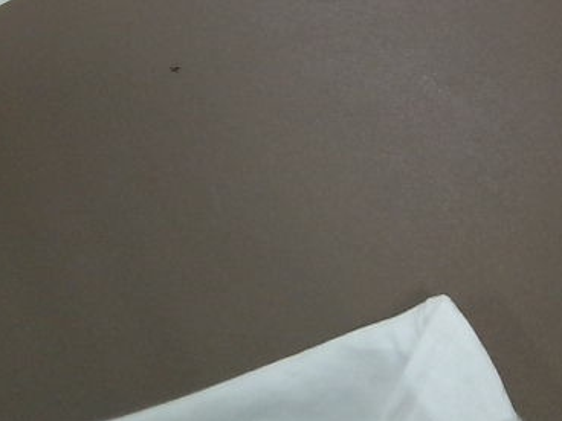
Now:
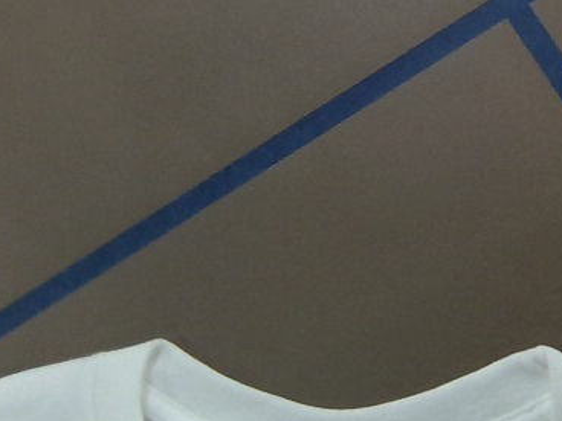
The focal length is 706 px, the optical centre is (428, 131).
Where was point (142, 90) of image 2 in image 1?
out of view
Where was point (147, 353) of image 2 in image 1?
out of view
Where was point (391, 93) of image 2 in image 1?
out of view
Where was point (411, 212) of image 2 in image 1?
out of view
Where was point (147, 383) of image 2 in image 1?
out of view
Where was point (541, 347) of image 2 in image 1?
out of view
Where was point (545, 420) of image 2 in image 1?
out of view
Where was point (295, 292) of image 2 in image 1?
out of view
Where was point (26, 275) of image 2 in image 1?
out of view
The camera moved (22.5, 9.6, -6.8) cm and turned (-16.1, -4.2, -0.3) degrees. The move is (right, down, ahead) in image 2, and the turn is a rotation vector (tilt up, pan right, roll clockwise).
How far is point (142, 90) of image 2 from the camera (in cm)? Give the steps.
Same point in image 1: out of view, so can't triangulate
Estimated depth: about 29.2 cm
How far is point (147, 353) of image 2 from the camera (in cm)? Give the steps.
Same point in image 1: out of view, so can't triangulate
Estimated depth: about 26.4 cm
